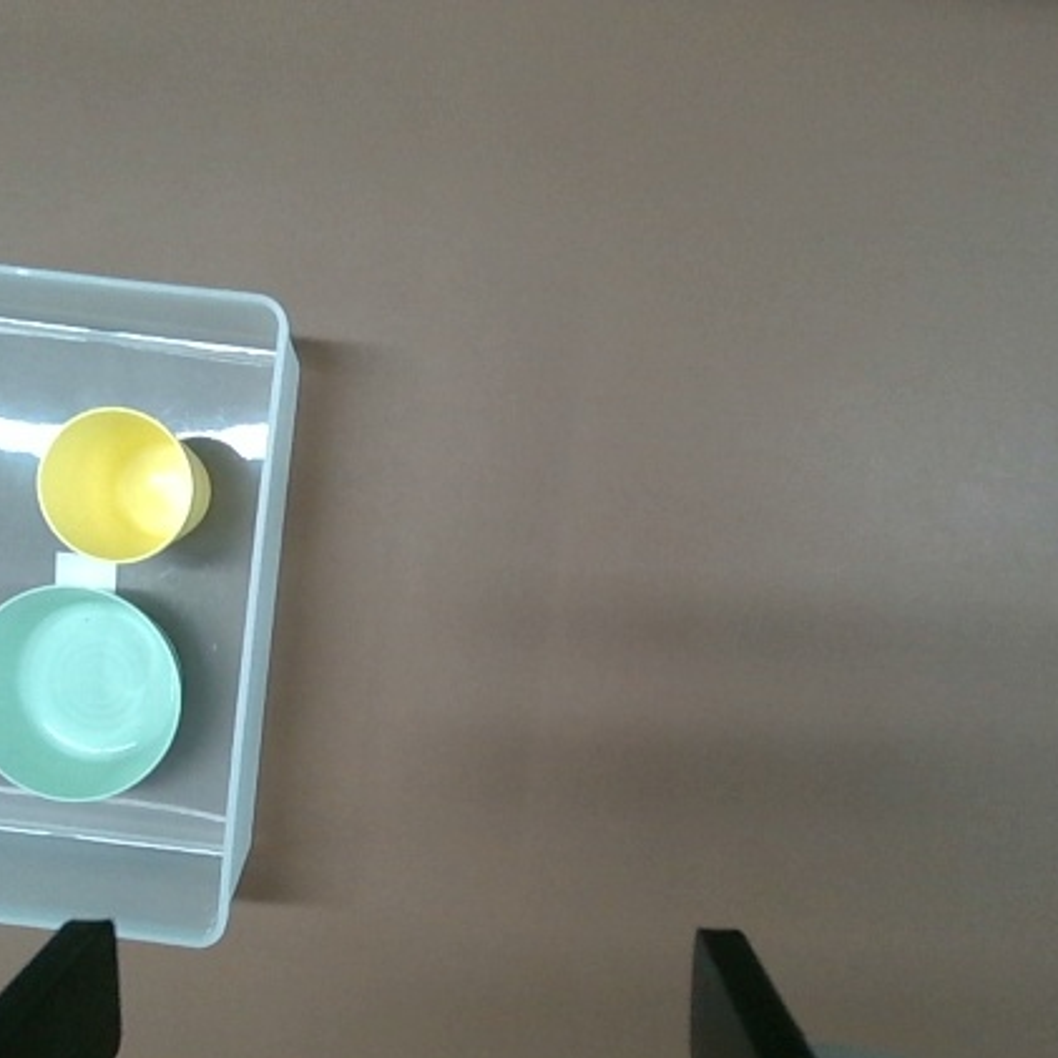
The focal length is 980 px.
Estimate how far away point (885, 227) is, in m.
0.555
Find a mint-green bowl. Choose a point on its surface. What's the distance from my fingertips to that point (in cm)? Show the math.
Where the fingertips would meet: at (409, 982), depth ≈ 16.4 cm
Mint-green bowl: at (69, 677), depth ≈ 57.1 cm
Ahead = object depth - fingertip depth = 57.1 - 16.4 = 40.7 cm
Right of the fingertips ≈ -22.6 cm
Down from the fingertips ≈ -2.5 cm
Straight-line distance = √(ahead² + right² + down²) = √(40.7² + (-22.6)² + (-2.5)²) = 46.6 cm
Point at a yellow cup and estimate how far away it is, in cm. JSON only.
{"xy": [124, 491], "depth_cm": 56.0}
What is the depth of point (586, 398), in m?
0.561
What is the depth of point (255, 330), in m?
0.513
